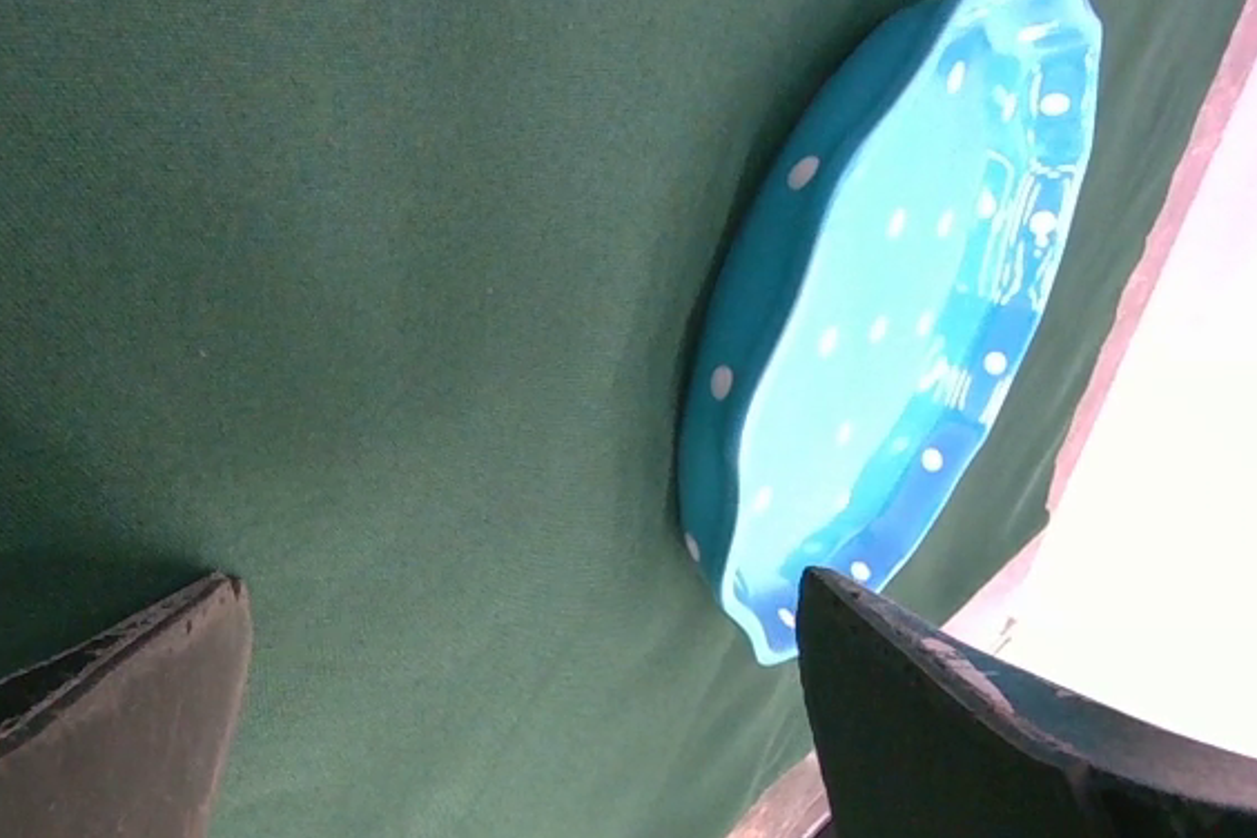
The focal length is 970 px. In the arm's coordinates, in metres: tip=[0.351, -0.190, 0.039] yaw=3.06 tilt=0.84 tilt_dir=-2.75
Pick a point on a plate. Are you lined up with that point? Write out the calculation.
Plate: pixel (894, 255)
Spot straight below the gripper: (397, 520)
Offset right in the image ≈ 0.169 m
Offset up in the image ≈ 0.009 m
Image right, in the arm's axes = (cos(yaw), sin(yaw)) = (cos(3.06), sin(3.06)) = (-0.997, 0.082)
Image up, in the arm's axes = (-sin(yaw), cos(yaw)) = (-0.082, -0.997)
Move = offset right · image right + offset up · image up = 0.169 · (-0.997, 0.082) + 0.009 · (-0.082, -0.997) = (-0.169, 0.005) m
Goal = tip + move = (0.351, -0.190) + (-0.169, 0.005) = (0.182, -0.185) m
Distance to move = √((-0.169)² + 0.005²) = 0.169 m
Lined up (within 0.02 m)? 0.169 ≥ 0.02, so no
